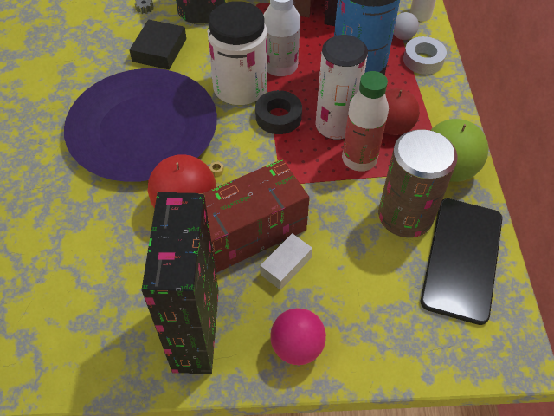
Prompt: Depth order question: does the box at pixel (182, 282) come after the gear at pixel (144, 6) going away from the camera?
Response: no

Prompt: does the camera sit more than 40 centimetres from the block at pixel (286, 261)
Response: yes

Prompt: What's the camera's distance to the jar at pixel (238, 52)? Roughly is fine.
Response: 76 centimetres

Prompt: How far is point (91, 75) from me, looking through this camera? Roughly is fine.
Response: 88 centimetres

